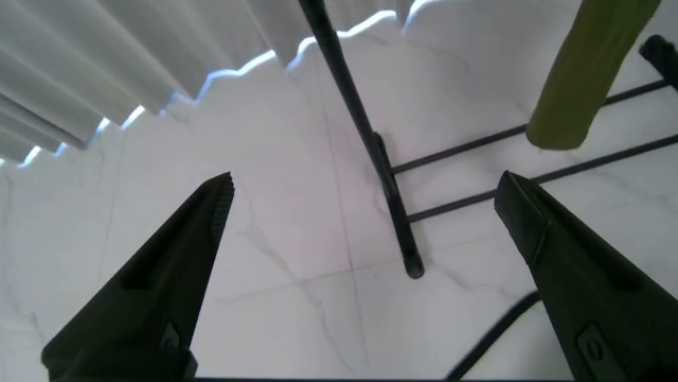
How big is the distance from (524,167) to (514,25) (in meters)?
0.479

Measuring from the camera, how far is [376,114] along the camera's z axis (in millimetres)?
1019

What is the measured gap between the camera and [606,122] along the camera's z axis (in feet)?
2.654

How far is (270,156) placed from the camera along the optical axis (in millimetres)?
1072

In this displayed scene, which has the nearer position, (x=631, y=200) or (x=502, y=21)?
(x=631, y=200)

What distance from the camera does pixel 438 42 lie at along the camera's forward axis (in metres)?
1.071

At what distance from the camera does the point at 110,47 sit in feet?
3.489

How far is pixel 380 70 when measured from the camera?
1090 mm

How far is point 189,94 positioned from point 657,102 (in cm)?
137.2

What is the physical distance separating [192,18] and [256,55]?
240mm

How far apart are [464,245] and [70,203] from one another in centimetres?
136.2

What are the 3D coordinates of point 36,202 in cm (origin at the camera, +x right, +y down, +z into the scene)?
(-116.3, 3.7, 131.5)

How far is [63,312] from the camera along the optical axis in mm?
1049

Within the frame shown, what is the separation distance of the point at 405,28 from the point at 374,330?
0.938 meters

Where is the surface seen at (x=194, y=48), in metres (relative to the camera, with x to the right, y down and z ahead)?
(-0.493, -0.497, 1.179)

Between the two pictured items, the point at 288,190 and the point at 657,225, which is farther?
the point at 288,190

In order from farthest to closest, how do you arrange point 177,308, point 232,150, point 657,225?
point 232,150 → point 657,225 → point 177,308

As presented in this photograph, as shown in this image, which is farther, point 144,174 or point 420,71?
point 144,174

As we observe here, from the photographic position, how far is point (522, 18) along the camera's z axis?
1.016 metres

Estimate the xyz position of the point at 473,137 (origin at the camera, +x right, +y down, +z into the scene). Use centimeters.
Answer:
(35.4, -14.3, 89.7)

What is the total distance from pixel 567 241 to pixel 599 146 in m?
0.822

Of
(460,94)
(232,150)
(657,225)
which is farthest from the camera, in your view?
(232,150)

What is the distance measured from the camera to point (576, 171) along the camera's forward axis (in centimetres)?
78.2
